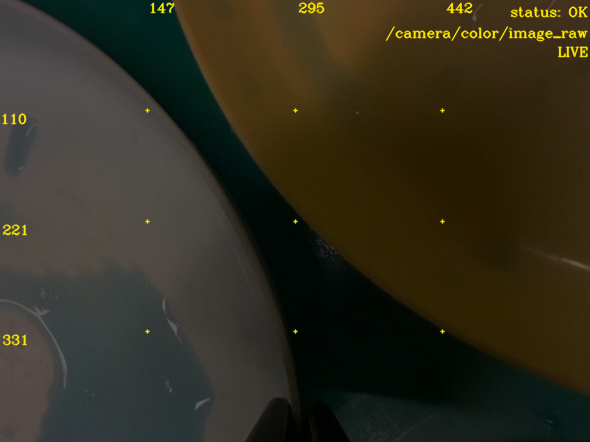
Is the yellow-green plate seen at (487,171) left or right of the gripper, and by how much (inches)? It's 1.4 inches right.
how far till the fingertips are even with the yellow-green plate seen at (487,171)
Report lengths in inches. 0.4 inches more.
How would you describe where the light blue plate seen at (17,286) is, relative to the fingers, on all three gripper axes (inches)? Move 2.9 inches left, 0.5 inches up and 1.3 inches forward.
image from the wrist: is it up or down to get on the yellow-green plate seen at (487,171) The gripper should go up.
